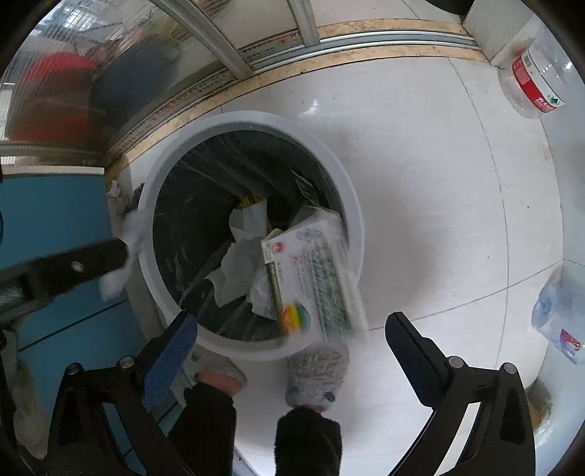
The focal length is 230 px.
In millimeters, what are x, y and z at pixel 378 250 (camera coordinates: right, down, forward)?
(172, 1, 415)

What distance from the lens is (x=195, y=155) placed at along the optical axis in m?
0.222

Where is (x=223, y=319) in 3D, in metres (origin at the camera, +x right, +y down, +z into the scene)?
(-0.086, 0.090, 0.276)

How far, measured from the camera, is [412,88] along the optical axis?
0.344 m

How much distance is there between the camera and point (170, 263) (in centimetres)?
27.2

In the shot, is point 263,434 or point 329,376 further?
point 263,434

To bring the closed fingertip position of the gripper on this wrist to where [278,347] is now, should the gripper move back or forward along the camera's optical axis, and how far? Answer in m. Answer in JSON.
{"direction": "forward", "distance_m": 0.092}

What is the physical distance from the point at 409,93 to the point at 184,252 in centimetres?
53.2

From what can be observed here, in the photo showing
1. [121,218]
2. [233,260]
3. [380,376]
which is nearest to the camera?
[233,260]

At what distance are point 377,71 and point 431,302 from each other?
1.701 feet

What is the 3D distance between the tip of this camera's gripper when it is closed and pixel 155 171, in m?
0.205

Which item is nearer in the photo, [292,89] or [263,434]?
[292,89]

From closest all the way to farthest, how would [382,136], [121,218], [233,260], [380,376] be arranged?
[233,260] → [382,136] → [380,376] → [121,218]

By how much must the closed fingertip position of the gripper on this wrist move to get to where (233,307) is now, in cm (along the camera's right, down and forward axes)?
(-7.7, 4.0, 16.2)

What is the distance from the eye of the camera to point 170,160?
206 mm

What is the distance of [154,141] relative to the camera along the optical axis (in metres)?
0.498

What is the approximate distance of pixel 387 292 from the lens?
0.422 metres

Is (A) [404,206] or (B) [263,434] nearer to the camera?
(A) [404,206]

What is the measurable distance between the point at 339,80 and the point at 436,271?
455 millimetres

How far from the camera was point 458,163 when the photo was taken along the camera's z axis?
350mm

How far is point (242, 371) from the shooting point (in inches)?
20.50

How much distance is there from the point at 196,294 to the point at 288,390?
0.373 meters

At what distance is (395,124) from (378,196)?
6.35 inches

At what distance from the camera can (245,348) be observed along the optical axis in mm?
235

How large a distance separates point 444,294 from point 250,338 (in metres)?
0.405

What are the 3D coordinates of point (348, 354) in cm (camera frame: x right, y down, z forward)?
(13.2, 23.4, 45.6)

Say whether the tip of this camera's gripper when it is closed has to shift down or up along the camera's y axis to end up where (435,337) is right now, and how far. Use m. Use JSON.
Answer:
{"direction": "down", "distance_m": 0.163}
